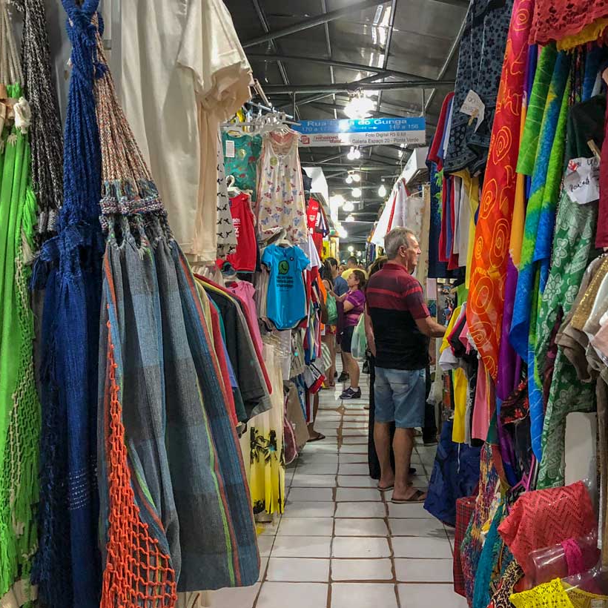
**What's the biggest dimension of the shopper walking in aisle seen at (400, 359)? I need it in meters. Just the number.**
1.76

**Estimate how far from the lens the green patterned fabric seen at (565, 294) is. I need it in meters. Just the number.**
1.99

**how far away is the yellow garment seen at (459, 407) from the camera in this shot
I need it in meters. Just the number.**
3.24

